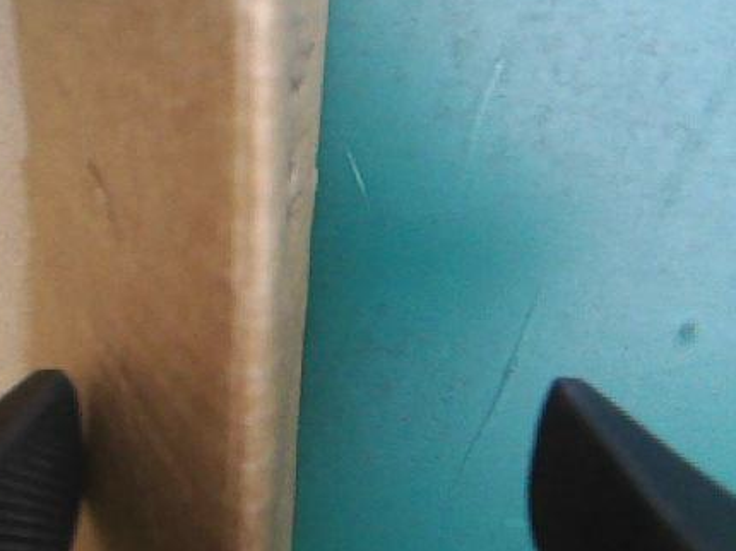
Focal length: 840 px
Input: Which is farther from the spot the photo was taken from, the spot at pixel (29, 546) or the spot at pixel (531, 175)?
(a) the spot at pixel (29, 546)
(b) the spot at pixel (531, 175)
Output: (b)
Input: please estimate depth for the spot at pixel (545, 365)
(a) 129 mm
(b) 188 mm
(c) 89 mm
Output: (b)
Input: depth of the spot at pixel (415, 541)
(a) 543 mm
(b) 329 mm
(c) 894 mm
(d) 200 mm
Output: (d)
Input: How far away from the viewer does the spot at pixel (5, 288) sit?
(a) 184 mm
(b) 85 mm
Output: (a)
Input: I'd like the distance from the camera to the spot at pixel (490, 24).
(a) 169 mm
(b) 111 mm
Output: (a)
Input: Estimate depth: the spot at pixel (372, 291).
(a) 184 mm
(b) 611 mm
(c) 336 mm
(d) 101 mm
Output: (a)
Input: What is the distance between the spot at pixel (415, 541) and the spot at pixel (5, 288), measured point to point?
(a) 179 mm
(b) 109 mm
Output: (b)
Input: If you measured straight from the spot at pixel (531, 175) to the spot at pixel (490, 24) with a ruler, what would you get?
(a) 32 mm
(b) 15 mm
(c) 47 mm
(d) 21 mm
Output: (a)
